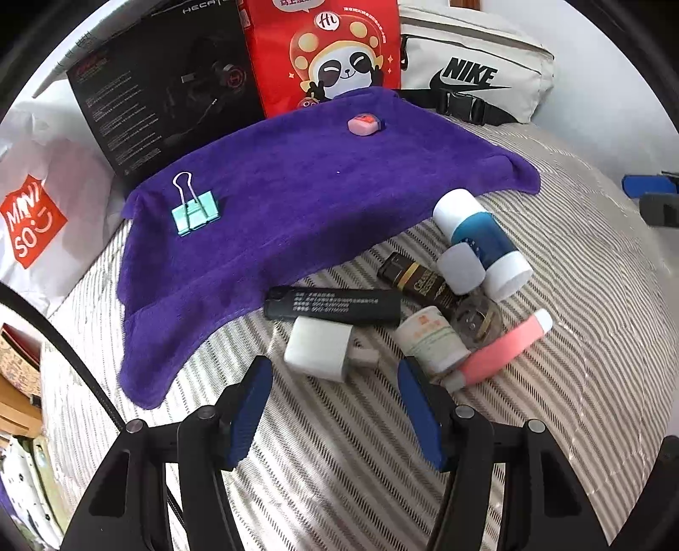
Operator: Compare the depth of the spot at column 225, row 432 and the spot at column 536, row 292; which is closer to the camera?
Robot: spot at column 225, row 432
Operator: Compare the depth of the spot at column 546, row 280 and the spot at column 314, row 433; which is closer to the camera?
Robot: spot at column 314, row 433
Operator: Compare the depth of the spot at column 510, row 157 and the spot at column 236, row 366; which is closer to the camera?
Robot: spot at column 236, row 366
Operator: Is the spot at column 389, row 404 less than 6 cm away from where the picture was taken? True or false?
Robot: False.
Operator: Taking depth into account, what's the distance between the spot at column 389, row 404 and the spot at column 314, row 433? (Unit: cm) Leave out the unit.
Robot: 4.2
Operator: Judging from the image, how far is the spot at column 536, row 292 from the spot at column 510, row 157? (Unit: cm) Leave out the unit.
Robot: 12.8
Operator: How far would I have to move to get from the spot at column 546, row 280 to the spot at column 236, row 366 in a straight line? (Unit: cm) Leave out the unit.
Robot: 22.6
